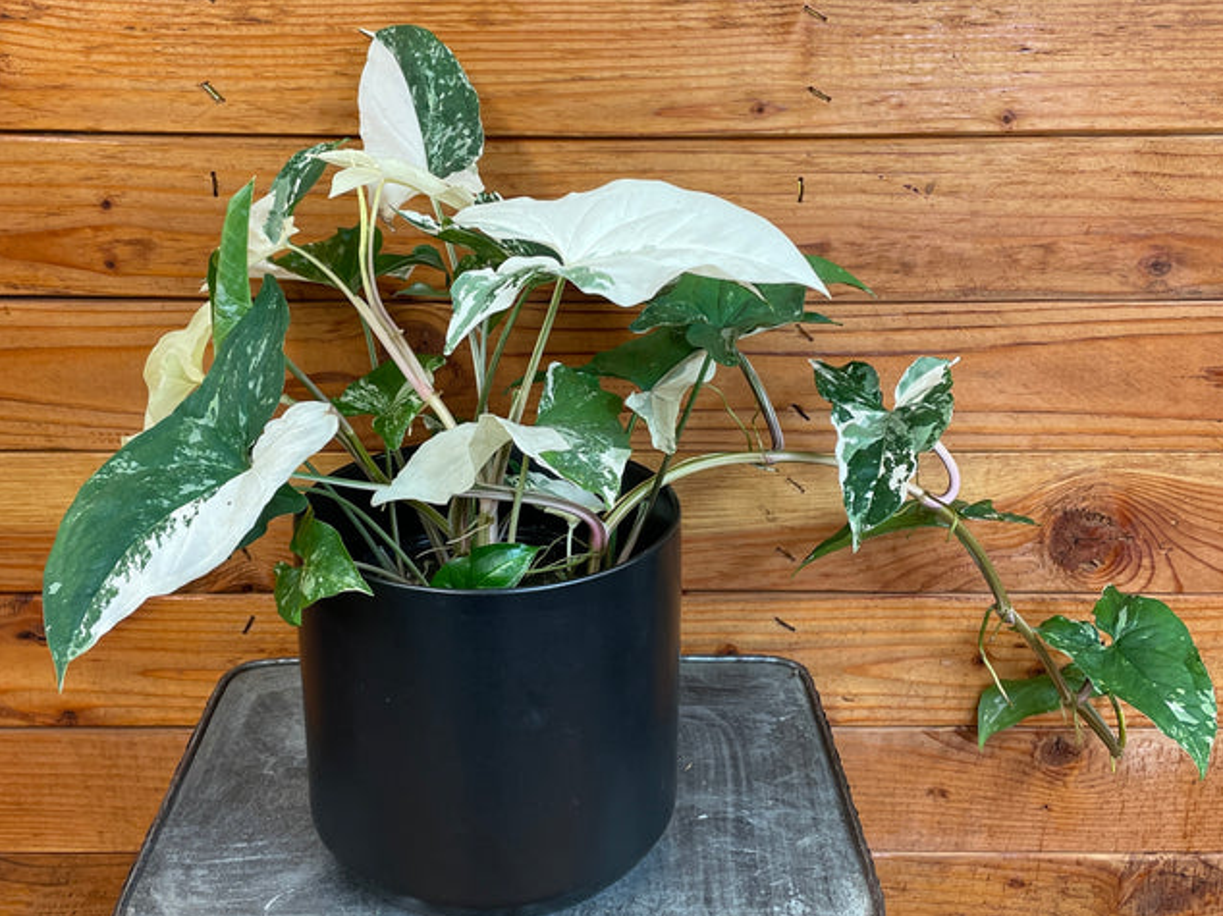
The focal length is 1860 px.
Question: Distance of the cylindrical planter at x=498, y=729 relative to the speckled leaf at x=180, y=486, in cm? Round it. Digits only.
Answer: 19

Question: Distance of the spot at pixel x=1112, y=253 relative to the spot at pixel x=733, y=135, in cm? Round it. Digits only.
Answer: 23

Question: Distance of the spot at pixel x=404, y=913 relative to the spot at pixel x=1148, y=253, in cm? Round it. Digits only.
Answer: 56

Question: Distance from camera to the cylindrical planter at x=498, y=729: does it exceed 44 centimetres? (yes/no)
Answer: yes

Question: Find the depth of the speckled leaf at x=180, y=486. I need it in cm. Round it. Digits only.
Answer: 76

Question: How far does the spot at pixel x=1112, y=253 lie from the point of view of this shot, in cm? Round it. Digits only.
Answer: 107

